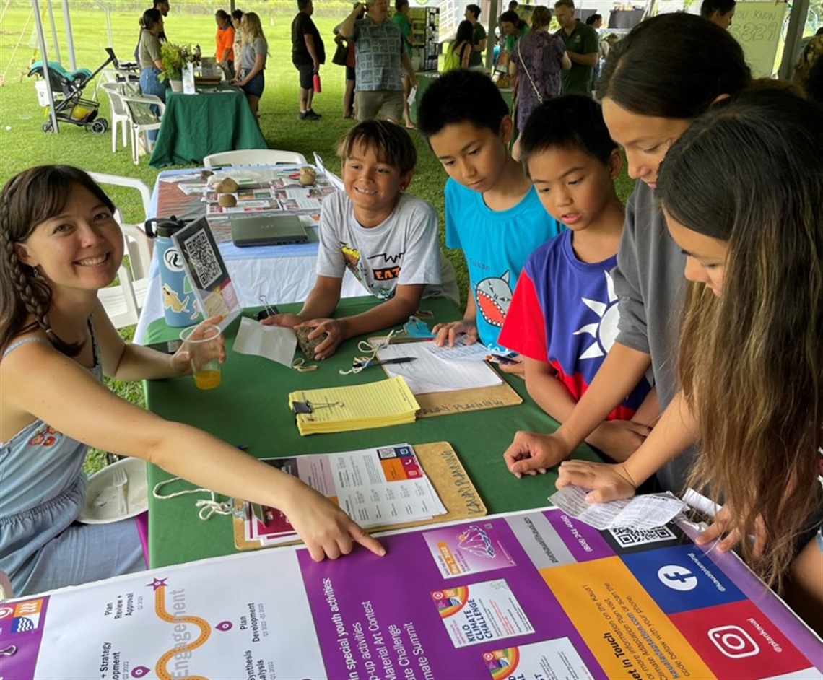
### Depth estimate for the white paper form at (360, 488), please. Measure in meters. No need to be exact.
Around 1.29 m.

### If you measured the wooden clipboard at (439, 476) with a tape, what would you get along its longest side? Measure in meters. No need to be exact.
Roughly 0.32 m at its longest.

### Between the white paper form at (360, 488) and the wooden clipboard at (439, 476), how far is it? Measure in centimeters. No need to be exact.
I'd say 11 cm.

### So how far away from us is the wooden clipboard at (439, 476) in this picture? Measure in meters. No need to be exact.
Approximately 1.33 m.

